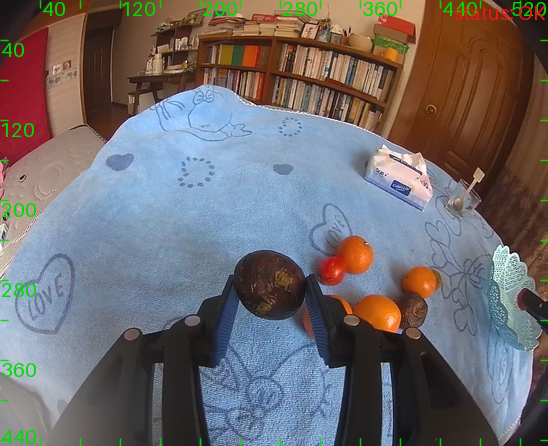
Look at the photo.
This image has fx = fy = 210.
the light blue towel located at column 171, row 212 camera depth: 20.3 centimetres
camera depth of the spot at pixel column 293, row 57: 105.7 centimetres
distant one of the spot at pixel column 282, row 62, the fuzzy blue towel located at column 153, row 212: the spot at pixel column 282, row 62
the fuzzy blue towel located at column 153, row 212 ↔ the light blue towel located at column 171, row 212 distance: 1.9 centimetres
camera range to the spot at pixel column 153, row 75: 150.3 centimetres
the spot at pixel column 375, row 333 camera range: 6.4 centimetres
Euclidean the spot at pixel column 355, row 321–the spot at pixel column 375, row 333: 1.0 centimetres
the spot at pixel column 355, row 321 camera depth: 7.2 centimetres
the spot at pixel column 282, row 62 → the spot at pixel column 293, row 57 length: 9.9 centimetres
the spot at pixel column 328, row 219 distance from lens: 24.7 centimetres
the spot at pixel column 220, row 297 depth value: 8.9 centimetres
